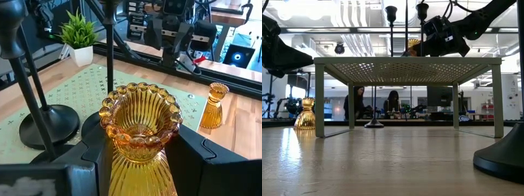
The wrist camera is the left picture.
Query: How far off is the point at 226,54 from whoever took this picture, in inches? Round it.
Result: The point at 226,54 sits about 79 inches away.
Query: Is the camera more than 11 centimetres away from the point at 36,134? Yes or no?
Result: yes
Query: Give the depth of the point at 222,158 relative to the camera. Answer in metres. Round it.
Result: The depth is 0.06 metres.
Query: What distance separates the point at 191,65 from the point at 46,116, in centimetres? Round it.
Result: About 51 centimetres apart.
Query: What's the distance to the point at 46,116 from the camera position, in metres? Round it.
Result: About 0.19 metres.
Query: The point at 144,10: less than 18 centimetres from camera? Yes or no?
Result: no
